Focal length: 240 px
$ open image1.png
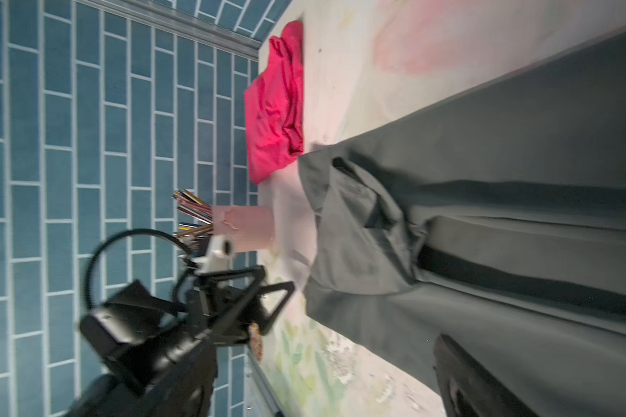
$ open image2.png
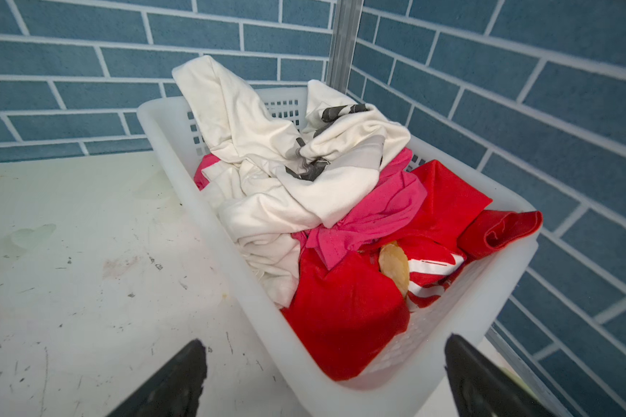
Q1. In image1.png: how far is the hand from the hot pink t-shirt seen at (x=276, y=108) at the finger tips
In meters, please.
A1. 0.400 metres.

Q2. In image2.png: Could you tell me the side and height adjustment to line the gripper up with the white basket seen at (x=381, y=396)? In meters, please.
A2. Right 0.026 metres; down 0.025 metres.

